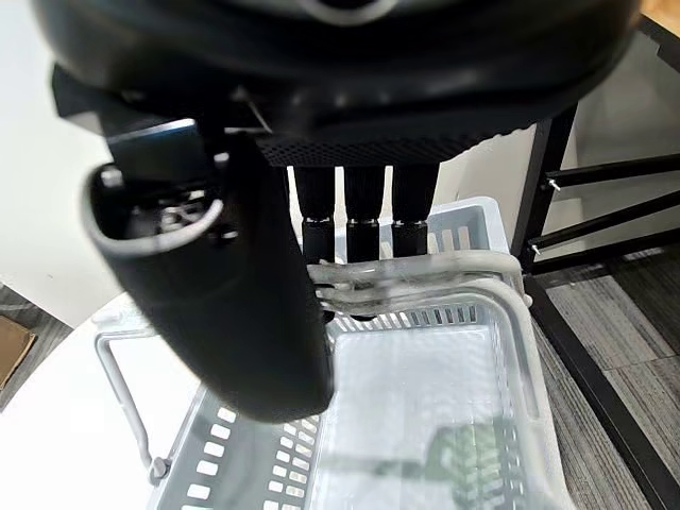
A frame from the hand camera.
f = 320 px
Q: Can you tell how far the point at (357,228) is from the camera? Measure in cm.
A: 12.7cm.
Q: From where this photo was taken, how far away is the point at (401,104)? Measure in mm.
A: 62mm.
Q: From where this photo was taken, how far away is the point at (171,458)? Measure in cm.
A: 21.7cm.
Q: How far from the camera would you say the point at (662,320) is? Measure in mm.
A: 759mm.
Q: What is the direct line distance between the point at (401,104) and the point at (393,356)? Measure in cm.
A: 40.0cm.
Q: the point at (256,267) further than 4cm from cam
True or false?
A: True.
